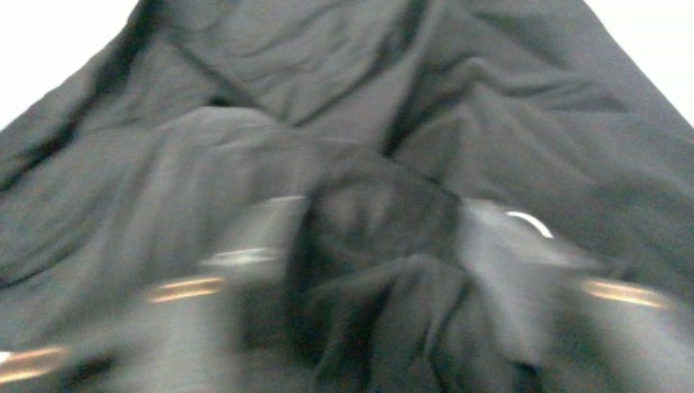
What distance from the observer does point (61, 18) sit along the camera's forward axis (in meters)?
0.277

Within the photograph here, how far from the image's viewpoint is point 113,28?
243mm

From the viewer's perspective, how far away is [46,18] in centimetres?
28.4

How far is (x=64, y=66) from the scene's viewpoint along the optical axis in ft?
0.801

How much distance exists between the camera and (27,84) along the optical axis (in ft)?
0.820
